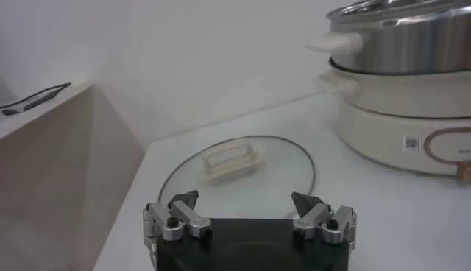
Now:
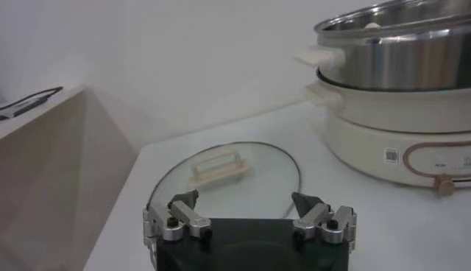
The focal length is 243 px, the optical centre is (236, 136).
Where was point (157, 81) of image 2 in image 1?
[165, 76]
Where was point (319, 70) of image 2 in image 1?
[331, 59]
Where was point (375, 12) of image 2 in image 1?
[389, 0]
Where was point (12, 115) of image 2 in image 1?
[23, 110]
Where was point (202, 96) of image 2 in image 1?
[210, 91]
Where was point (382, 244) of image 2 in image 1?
[404, 234]
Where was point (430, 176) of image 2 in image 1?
[454, 163]
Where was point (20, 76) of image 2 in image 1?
[30, 74]
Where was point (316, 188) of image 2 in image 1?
[329, 181]
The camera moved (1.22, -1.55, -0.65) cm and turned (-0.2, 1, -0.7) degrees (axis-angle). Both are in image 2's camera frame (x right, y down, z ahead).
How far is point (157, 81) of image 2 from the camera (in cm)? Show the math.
In image 1: (165, 76)
Lens distortion: small
With the camera's turn undone = (165, 76) rotated by (0.2, -1, 0.7) degrees = (161, 74)
Shift in y = 74 − 81 = -7 px, too small to triangulate
Estimated depth ≈ 61.5 cm
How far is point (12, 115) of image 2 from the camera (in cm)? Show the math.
In image 1: (23, 110)
Lens distortion: small
With the camera's turn undone = (23, 110) rotated by (0.2, -1, 0.7) degrees = (16, 106)
Shift in y = 106 − 115 = -9 px, too small to triangulate
Estimated depth ≈ 39.0 cm
